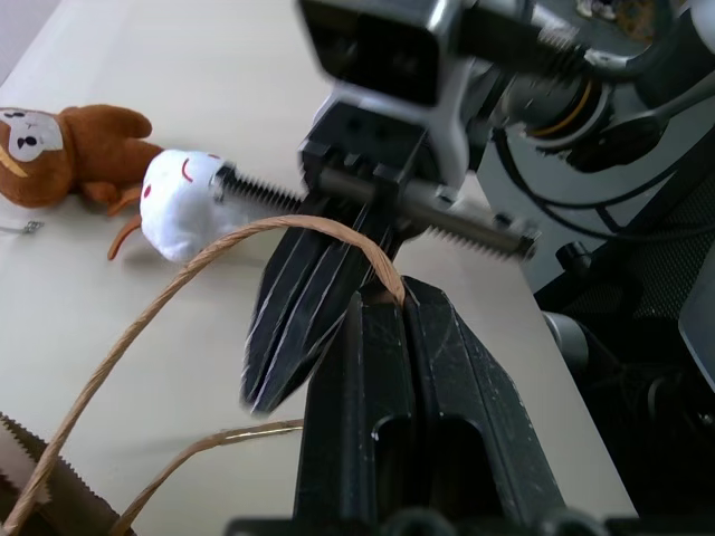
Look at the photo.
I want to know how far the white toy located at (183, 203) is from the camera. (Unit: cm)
About 24.7 centimetres from the camera.
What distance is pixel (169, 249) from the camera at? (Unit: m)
0.246 metres.
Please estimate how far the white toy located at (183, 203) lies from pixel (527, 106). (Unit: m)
It's about 0.210 metres.
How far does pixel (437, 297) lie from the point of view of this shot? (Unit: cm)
Depth: 7.9 centimetres.
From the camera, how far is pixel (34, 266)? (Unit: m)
0.252 metres or so.
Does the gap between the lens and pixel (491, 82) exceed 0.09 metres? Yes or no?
yes
